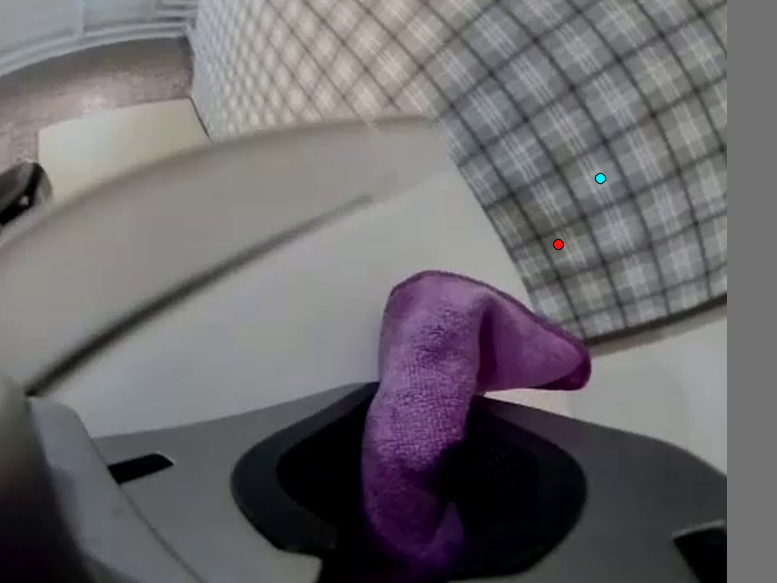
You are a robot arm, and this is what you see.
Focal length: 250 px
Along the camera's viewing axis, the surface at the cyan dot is 22.0 cm out.
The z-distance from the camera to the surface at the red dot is 30.2 cm.
